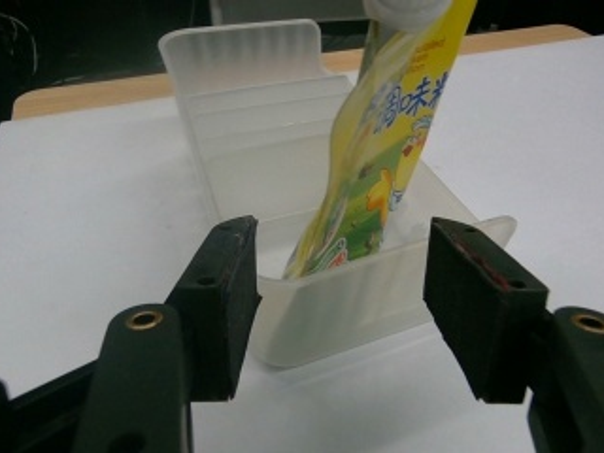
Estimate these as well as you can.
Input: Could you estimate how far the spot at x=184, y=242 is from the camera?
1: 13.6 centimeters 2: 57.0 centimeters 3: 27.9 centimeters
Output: 3
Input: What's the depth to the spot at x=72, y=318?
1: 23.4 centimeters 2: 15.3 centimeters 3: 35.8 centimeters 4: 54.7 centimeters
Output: 1
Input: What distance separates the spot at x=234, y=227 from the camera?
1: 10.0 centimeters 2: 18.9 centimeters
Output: 1
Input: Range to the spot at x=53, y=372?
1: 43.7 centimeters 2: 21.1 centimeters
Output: 2
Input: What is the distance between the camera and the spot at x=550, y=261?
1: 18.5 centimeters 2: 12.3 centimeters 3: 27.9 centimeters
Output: 3
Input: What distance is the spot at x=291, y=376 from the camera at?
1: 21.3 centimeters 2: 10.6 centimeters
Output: 1
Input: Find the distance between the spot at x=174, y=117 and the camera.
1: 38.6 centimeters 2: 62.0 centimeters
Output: 1
